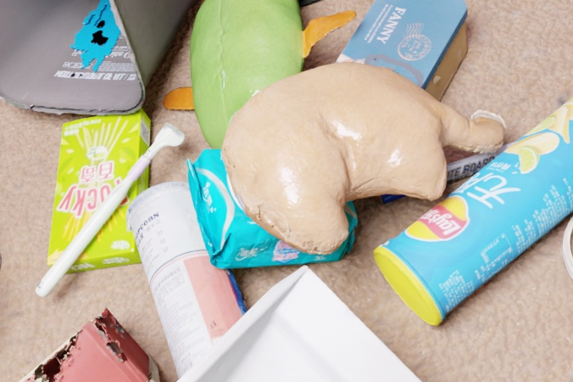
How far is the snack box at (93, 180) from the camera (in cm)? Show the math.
Opposite edges: (110, 115), (92, 270)
True span parallel to the image plane ≈ 14.6 cm
Apparent span = sqrt((110 - 92)^2 + (270 - 115)^2) = 156 px
Focal length ≈ 780 px
Distance from the camera = focal length * true span / apparent span = 780 * 14.6 / 156 = 73.0 cm
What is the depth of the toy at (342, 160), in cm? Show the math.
Opposite edges: (271, 233), (496, 120)
True span parallel to the image plane ≈ 18.8 cm
Apparent span = sqrt((496 - 271)^2 + (233 - 120)^2) = 252 px
Distance from the camera = focal length * true span / apparent span = 780 * 18.8 / 252 = 58.2 cm
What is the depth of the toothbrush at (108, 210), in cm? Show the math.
Opposite edges: (178, 128), (35, 290)
True span parallel to the image plane ≈ 19.0 cm
Apparent span = sqrt((178 - 35)^2 + (290 - 128)^2) = 216 px
Distance from the camera = focal length * true span / apparent span = 780 * 19.0 / 216 = 68.6 cm
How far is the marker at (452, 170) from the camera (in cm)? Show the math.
Opposite edges: (381, 199), (507, 145)
True span parallel to the image plane ≈ 11.3 cm
Apparent span = sqrt((507 - 381)^2 + (199 - 145)^2) = 137 px
Distance from the camera = focal length * true span / apparent span = 780 * 11.3 / 137 = 64.3 cm
